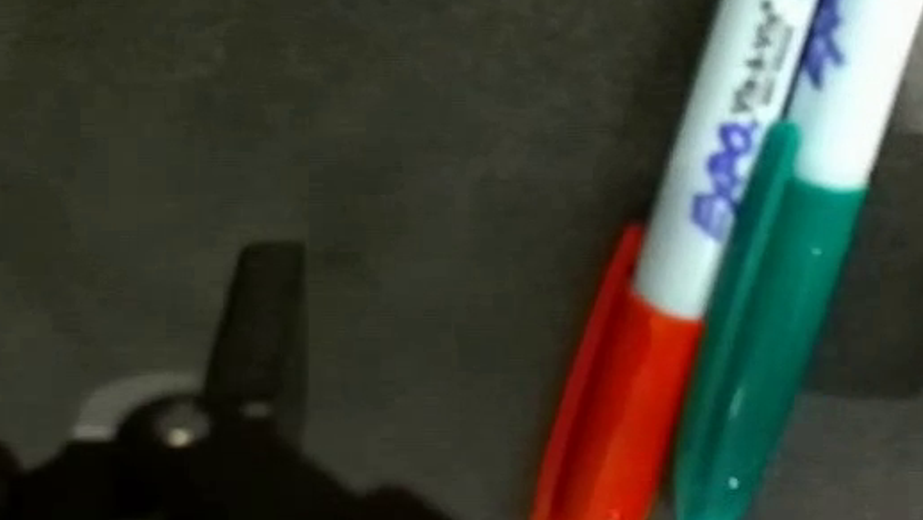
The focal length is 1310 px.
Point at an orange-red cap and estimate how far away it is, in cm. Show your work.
Location: (632, 360)
Edges: (561, 405), (670, 438)
Apparent size = sqrt((670 - 561)^2 + (438 - 405)^2) = 114 px
Real size ≈ 1.5 cm
Depth = focal length * real size / apparent size = 1310 * 1.5 / 114 = 17.2 cm
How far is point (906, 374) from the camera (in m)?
0.167
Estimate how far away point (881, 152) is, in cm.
15.7
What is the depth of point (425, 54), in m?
0.161
